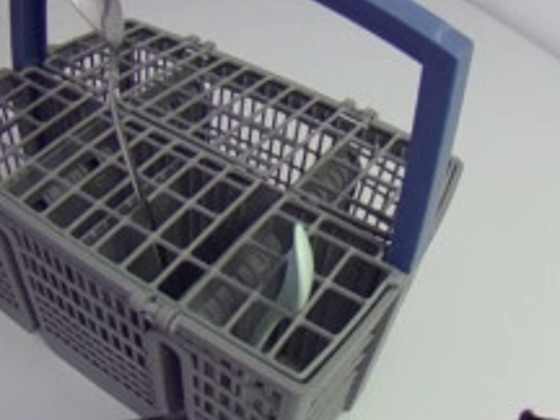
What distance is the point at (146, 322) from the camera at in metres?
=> around 0.213 metres
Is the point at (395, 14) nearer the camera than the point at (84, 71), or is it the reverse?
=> the point at (395, 14)
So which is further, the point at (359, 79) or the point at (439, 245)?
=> the point at (359, 79)
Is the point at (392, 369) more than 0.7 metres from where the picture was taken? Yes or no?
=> no
